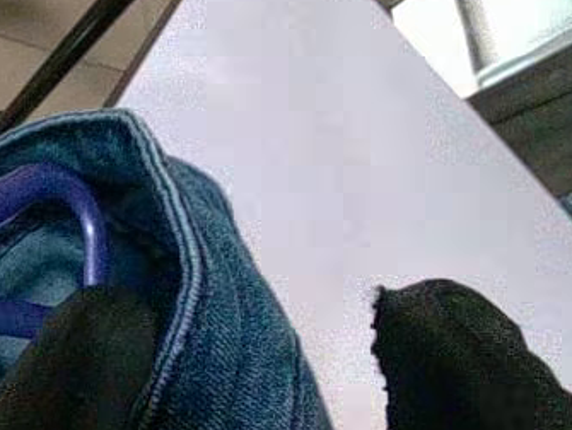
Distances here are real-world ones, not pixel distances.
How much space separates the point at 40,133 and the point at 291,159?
0.18 metres

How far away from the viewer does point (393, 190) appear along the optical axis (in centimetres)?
36.8

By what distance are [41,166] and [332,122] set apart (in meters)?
0.23

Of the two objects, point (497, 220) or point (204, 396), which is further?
point (497, 220)

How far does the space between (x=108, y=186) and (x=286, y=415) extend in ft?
0.20

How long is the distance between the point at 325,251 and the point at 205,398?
20.2 cm

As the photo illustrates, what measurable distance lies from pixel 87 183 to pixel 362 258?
0.656 feet

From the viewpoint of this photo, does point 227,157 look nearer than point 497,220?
Yes

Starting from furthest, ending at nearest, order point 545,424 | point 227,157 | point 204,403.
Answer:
point 227,157
point 204,403
point 545,424

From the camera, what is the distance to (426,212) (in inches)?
15.10

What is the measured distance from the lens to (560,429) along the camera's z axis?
7.0 cm

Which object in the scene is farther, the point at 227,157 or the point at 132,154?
the point at 227,157

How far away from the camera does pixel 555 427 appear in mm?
70

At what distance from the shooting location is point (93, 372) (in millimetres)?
76

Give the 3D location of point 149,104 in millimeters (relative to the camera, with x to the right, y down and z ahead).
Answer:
(-53, -42, 265)

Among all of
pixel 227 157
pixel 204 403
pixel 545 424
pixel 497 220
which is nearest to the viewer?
pixel 545 424

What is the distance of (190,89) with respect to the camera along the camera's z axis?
0.934 feet

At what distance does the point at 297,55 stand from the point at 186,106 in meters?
0.09

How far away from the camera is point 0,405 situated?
0.07 m

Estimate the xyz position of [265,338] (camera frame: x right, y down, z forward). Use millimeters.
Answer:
(-4, 22, 121)

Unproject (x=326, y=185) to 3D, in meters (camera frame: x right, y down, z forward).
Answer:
(0.018, -0.014, 0.327)

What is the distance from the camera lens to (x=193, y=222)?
12.4cm

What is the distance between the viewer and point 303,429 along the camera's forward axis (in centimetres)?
12.0
